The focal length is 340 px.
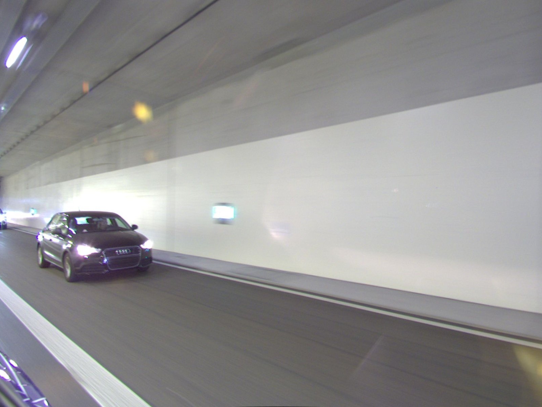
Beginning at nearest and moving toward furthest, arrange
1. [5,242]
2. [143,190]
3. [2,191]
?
[143,190] → [5,242] → [2,191]

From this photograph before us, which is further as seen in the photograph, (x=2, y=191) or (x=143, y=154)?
(x=2, y=191)

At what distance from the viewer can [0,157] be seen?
74.1 feet

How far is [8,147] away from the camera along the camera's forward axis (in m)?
19.3

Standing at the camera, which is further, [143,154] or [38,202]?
[38,202]

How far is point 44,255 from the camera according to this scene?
8271mm

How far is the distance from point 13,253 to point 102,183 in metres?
4.48

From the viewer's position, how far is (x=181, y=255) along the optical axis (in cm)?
1063

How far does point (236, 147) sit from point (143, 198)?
5.58 m

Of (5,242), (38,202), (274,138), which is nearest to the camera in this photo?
(274,138)

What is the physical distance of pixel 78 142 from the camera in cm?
1754

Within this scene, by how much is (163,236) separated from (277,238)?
5.33 metres

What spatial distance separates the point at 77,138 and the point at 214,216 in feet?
37.1

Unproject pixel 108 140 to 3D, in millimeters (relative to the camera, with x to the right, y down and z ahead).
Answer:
(-7312, -2755, 15388)

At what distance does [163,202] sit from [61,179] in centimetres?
1309

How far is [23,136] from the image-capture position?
1642cm

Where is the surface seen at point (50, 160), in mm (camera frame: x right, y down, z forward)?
(-14731, -2772, 22951)

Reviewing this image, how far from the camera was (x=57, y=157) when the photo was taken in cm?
2167

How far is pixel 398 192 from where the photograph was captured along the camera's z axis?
5757 mm

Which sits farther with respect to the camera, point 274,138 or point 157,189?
point 157,189

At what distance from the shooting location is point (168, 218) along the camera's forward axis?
1127cm

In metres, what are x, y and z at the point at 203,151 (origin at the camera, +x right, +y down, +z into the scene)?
(-1.98, -1.47, 9.94)

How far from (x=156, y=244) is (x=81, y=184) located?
8.74m
